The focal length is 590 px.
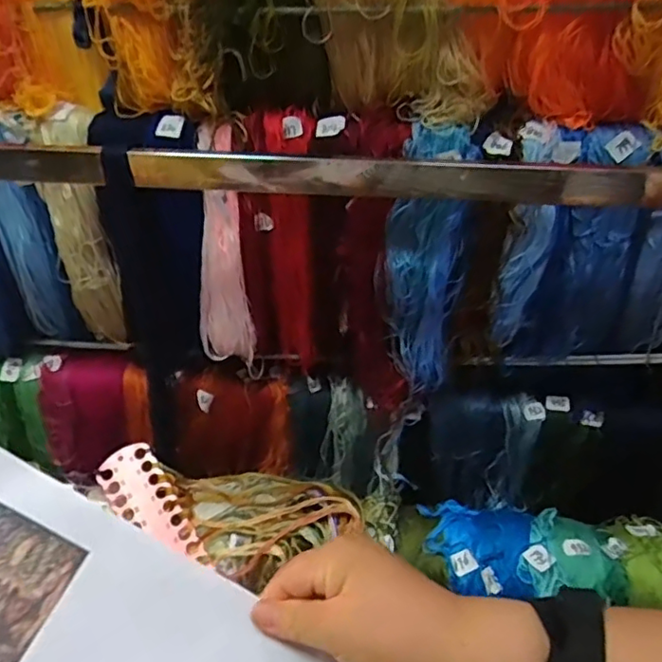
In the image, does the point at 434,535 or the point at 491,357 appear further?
the point at 491,357

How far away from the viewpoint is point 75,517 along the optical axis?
0.335m

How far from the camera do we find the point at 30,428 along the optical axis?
75.5cm

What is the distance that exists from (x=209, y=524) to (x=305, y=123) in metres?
0.389

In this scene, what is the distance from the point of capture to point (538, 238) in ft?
1.840

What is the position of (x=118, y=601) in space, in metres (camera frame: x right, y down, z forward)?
(-0.117, 0.149, 0.328)

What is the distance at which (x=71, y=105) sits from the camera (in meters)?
0.587

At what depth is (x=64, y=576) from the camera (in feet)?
1.061

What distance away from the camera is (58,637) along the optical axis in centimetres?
31.1

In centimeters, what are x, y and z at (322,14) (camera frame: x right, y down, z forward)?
(-0.7, -27.7, 52.1)

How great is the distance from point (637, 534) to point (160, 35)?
64.3 cm

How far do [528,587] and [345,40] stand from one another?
1.685 ft

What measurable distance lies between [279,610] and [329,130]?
408 mm

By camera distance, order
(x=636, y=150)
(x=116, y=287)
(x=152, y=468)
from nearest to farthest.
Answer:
(x=636, y=150) < (x=152, y=468) < (x=116, y=287)

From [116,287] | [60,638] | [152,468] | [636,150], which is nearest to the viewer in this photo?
[60,638]

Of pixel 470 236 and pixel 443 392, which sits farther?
pixel 443 392

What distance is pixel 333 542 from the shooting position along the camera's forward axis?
1.179 feet

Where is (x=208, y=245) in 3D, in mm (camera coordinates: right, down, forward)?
(-126, -88, 608)

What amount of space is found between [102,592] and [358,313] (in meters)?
0.375

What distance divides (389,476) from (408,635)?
1.195ft

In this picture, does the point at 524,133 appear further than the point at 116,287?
No

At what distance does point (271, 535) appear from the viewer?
0.559 meters

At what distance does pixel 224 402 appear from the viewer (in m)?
0.708
